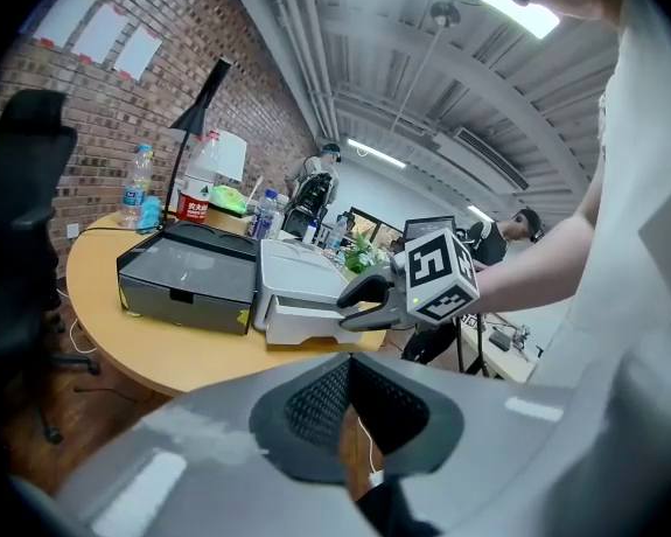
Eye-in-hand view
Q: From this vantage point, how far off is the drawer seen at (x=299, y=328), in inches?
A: 9.9
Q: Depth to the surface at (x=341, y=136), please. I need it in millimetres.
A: 3280
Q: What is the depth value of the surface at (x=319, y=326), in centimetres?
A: 26.8
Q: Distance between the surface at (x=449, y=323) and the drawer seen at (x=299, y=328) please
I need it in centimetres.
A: 131.5
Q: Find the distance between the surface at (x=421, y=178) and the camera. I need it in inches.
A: 135.0
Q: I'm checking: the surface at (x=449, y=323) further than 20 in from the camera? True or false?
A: True.
